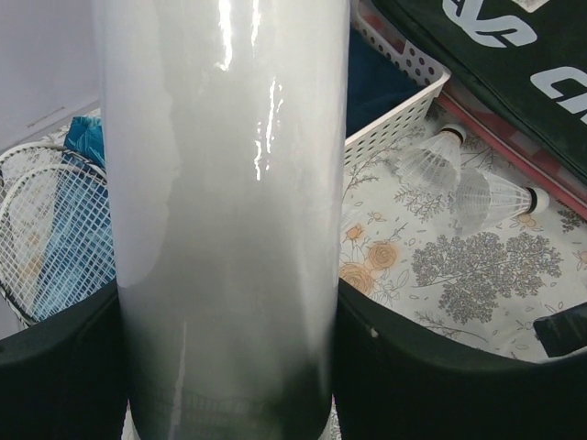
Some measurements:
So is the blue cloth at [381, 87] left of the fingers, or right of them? Right
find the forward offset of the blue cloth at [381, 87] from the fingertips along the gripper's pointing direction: Around 289 mm
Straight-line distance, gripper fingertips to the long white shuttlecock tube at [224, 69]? Around 88 mm
